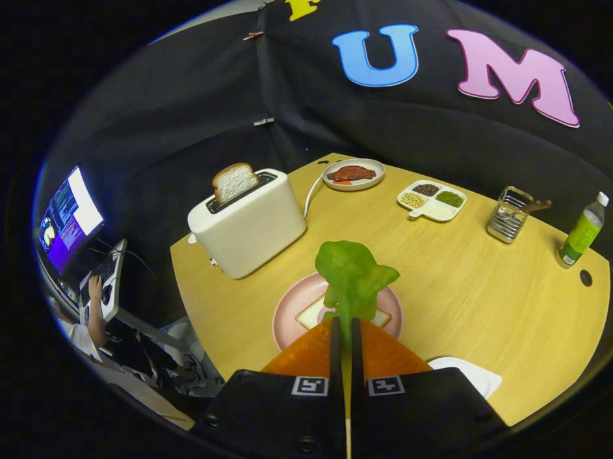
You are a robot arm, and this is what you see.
Input: What's the distance to point (236, 286) from the camera position?
Output: 42.0 cm.
Input: What's the distance to point (504, 206) from the camera position?
Output: 28.9 cm.
Input: What's the distance to point (486, 303) from the camera position?
Output: 23.2 cm.
Input: What's the distance to point (392, 86) from the camera position?
Output: 46.7 cm.
